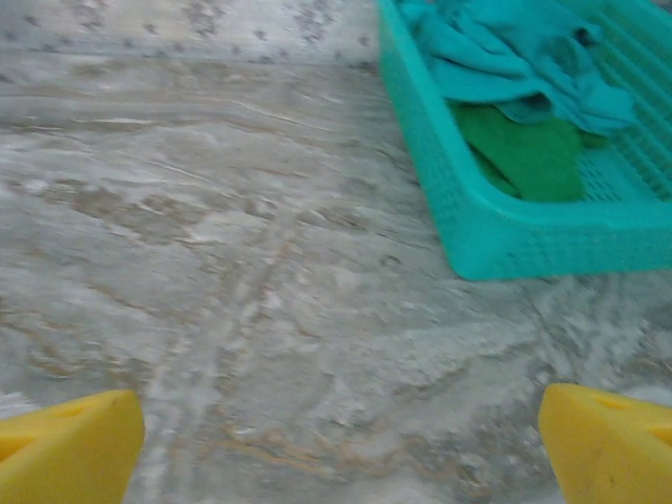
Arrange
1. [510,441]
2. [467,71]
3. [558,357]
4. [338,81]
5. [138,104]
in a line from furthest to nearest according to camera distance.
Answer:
[338,81]
[138,104]
[467,71]
[558,357]
[510,441]

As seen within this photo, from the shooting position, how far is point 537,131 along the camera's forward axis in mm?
323

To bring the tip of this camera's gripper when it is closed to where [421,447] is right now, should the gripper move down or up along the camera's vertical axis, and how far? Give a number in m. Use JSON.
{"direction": "down", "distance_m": 0.067}

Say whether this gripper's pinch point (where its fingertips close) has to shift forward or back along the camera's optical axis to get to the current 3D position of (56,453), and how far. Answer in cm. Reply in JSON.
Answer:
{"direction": "back", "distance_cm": 2.6}

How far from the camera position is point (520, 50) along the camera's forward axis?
38.0 centimetres

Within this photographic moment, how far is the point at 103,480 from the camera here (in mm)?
80

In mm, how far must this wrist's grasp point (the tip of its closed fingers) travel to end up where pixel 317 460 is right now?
133

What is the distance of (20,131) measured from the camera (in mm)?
333

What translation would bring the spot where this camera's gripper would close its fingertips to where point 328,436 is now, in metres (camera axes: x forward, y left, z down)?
(0.120, 0.006, 0.061)

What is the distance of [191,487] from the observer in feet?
0.633

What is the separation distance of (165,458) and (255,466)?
1.75 inches

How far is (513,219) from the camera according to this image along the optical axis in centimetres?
18.3

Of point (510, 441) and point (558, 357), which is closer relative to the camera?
point (510, 441)

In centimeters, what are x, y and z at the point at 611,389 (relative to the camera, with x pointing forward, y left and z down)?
(24.6, -16.6, 8.3)

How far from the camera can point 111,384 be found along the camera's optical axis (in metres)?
0.219

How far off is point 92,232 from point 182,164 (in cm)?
8.7

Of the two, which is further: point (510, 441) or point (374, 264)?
point (374, 264)

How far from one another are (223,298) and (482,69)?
269 mm

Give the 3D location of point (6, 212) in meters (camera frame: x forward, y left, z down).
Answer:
(0.282, 0.230, -0.028)

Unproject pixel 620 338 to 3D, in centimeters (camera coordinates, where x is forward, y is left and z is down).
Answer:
(26.9, -18.7, 5.7)

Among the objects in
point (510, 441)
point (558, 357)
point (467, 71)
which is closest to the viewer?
point (510, 441)

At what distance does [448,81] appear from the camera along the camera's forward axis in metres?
0.313

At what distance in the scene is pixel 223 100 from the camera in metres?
0.389

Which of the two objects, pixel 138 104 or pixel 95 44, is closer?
pixel 138 104

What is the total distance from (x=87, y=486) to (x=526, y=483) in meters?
0.210

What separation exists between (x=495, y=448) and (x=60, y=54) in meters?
0.512

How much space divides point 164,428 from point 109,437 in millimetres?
143
